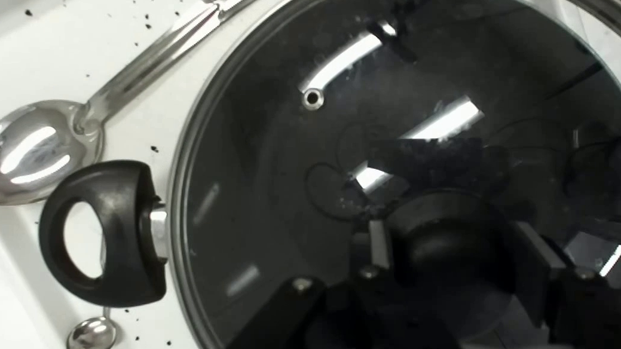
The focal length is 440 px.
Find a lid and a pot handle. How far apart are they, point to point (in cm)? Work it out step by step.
Lid: pixel (251, 165), depth: about 22.3 cm
Pot handle: pixel (129, 230), depth: about 23.3 cm
Gap in the image plane: about 7.6 cm
Depth gap = 23.3 - 22.3 = 1.0 cm
Distance = sqrt(gap in the image plane^2 + depth gap^2) = sqrt(7.6^2 + 1.0^2) = 7.7 cm
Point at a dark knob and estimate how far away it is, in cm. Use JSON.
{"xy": [454, 247], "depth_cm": 16.1}
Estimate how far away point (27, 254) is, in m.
0.35
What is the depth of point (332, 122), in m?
0.22
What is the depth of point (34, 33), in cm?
33.2
